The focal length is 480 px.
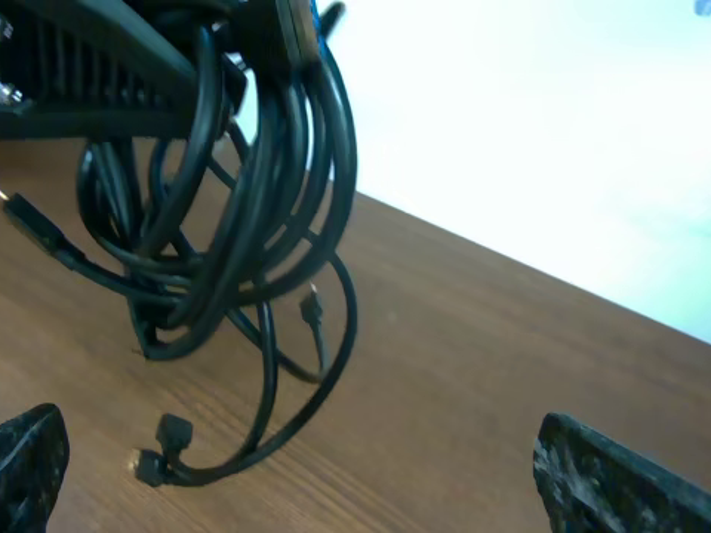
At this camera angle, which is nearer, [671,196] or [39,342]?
[39,342]

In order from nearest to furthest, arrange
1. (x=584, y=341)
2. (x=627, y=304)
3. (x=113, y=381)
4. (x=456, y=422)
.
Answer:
1. (x=113, y=381)
2. (x=456, y=422)
3. (x=584, y=341)
4. (x=627, y=304)

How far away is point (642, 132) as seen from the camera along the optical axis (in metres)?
0.53

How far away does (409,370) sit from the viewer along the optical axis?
0.52 m

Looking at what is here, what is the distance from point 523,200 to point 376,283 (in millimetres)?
214

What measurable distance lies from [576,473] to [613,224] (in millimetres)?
582

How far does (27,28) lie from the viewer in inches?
4.55

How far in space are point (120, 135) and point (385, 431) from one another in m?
0.39

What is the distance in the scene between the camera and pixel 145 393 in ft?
1.45

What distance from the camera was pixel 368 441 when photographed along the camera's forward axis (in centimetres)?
45.4

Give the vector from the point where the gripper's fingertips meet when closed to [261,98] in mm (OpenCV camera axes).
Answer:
(-15, -78, 29)

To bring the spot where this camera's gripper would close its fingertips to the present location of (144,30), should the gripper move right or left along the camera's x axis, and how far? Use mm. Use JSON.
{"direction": "left", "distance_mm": 44}

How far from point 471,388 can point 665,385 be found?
0.23 metres

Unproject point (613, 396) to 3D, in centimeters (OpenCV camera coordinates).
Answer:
(27.7, 14.0, 54.8)

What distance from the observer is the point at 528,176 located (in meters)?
0.61

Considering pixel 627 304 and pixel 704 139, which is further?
pixel 627 304

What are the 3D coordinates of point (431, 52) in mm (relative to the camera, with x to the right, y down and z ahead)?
(88, -251, 572)

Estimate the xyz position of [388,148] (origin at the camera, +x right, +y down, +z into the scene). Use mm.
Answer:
(44, -163, 672)

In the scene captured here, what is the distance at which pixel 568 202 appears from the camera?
60.6 cm

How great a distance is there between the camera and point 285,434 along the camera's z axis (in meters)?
0.44

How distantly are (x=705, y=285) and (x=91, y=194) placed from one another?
0.66 metres

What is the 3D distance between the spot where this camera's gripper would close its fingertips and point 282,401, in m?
0.39

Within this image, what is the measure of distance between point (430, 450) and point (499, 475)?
0.07 m

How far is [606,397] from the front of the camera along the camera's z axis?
54.4cm

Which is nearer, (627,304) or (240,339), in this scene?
(240,339)

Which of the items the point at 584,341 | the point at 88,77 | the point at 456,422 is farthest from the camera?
the point at 584,341

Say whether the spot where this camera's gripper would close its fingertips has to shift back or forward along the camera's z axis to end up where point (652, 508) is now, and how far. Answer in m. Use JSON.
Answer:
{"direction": "back", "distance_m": 0.025}
